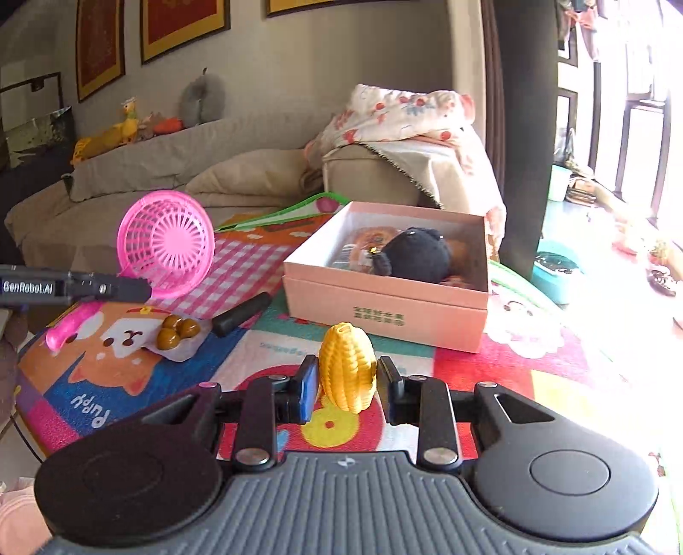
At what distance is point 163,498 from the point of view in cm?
4.0

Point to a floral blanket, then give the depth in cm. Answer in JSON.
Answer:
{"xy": [406, 113], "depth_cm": 55.9}

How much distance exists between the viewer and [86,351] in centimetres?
29.4

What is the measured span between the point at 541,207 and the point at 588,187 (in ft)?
8.02

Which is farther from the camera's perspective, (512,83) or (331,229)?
(512,83)

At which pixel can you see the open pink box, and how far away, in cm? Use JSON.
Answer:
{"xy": [384, 303], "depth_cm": 29.2}

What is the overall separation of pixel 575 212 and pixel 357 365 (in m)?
3.01

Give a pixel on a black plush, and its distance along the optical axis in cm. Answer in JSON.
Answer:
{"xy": [416, 254], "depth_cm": 31.6}

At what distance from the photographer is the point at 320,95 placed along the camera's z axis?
1247 mm

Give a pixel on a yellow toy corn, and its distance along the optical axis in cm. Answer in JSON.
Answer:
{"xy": [348, 372], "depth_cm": 12.3}

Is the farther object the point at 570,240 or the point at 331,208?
the point at 570,240

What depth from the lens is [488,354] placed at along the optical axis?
28.3 cm

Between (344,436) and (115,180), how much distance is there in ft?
6.76

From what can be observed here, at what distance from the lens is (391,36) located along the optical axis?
1029 mm

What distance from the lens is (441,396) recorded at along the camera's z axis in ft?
0.27

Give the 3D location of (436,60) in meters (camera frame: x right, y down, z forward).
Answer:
(0.373, -0.933, 1.033)

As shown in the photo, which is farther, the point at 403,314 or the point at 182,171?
the point at 182,171

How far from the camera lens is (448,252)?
0.33 m

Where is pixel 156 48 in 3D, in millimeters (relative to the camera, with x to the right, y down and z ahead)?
(-1125, -1417, 1233)

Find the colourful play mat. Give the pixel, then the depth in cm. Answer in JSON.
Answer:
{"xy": [491, 363], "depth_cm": 27.1}

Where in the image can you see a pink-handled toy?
(71, 327)

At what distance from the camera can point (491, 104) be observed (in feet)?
2.40

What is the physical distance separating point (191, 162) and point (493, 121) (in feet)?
4.30
